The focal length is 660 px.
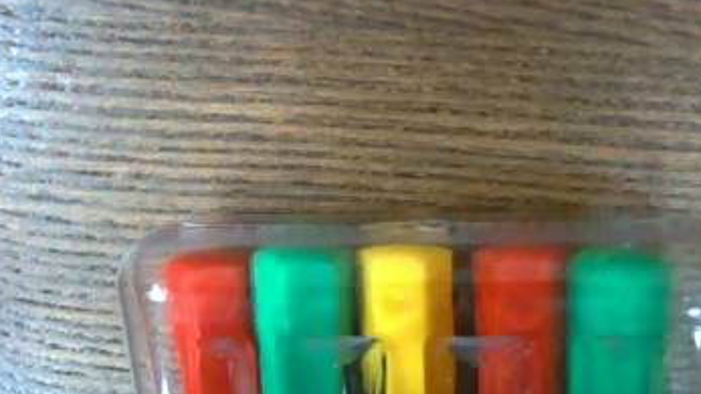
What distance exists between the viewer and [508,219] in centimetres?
9.0

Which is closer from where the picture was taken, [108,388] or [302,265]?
[302,265]

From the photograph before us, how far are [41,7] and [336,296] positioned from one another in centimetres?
5.4

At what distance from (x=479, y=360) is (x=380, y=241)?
23mm

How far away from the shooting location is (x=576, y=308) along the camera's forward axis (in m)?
0.073

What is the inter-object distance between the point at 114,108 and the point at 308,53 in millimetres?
27

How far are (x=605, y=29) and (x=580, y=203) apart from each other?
0.023 meters

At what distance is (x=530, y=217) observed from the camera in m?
0.089

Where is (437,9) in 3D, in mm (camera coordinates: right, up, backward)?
(12, 24, -86)

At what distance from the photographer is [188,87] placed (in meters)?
0.091

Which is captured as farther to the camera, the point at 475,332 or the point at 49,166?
the point at 49,166

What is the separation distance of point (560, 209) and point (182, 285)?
0.166ft

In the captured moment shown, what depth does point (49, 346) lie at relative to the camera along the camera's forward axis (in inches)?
3.95

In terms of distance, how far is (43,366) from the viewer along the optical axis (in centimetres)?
10.1

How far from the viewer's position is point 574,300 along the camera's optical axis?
73 mm

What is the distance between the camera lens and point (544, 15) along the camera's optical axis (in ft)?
0.278

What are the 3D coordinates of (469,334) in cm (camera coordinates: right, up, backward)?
(1.4, -1.6, -7.5)

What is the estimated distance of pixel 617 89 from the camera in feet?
0.281

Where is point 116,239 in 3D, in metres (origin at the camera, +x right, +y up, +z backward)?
(-0.032, -0.006, -0.096)

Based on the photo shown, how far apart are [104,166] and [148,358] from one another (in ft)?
0.093

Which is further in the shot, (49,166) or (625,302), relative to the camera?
(49,166)
